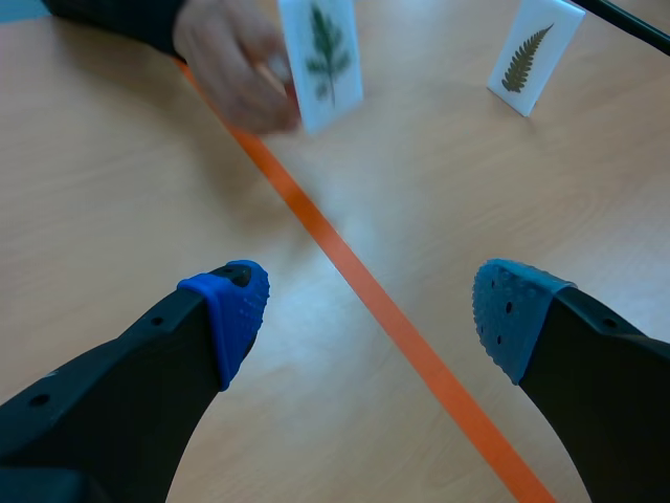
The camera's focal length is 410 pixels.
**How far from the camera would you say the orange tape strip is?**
273 millimetres

